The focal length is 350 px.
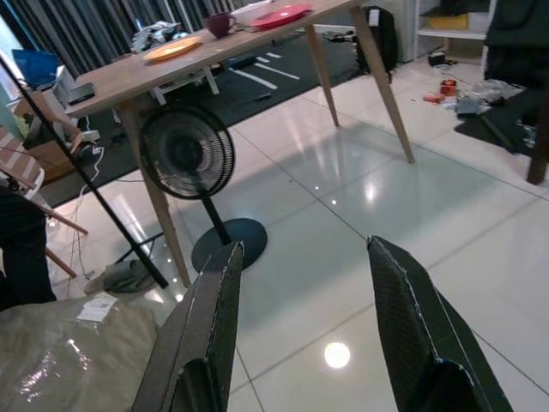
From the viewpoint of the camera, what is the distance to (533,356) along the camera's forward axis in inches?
29.99

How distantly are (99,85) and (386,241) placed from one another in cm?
113.9

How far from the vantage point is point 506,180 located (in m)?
1.21

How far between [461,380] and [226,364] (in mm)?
49

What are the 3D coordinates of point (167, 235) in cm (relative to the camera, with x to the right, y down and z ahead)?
(-35.7, 9.7, 114.1)

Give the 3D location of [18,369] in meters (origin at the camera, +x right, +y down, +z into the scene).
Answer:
(-0.485, 0.307, 0.654)

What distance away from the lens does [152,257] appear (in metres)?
1.41

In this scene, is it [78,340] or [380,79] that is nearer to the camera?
[78,340]

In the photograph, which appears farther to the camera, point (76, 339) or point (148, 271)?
point (148, 271)

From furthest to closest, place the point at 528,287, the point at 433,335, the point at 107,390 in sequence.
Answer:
the point at 528,287, the point at 107,390, the point at 433,335

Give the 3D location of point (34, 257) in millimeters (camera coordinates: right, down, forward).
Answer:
(-672, 144, 964)

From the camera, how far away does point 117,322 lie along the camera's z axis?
75.1 cm

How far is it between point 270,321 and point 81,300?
491 mm

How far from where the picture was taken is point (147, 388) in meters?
0.06

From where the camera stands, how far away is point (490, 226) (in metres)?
1.07

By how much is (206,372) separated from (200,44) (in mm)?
1219

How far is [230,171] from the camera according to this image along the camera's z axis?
3.723ft

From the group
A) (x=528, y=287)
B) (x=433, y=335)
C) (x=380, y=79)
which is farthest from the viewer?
(x=380, y=79)

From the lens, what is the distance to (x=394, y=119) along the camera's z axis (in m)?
1.34

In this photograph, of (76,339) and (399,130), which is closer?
(76,339)

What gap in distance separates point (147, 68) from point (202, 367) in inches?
44.18

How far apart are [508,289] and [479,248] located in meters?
0.15

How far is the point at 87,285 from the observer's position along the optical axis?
53.05 inches
